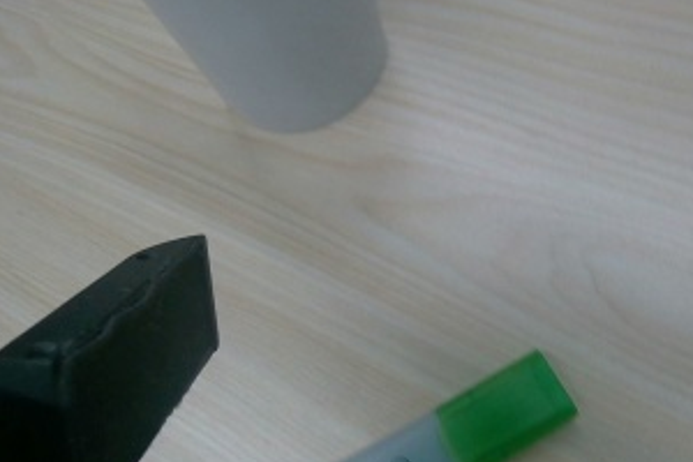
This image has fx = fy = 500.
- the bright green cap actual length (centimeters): 4.1
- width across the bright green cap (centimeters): 2.3
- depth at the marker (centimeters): 15.4
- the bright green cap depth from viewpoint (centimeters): 15.7
